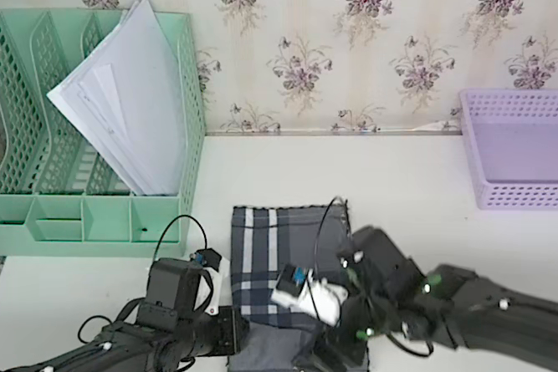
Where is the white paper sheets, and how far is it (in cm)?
(130, 91), 96.3 cm
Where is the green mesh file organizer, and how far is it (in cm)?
(63, 191), 112.3 cm
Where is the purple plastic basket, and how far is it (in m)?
(529, 149), 1.233 m
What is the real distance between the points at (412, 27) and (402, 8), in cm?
4.7
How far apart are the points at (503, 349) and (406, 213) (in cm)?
53.6
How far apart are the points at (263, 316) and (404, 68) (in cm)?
54.4
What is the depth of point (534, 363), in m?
0.569
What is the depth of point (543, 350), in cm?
53.6
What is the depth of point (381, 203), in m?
1.114
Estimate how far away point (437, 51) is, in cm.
114.5
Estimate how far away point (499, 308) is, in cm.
57.6
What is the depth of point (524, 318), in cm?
56.1
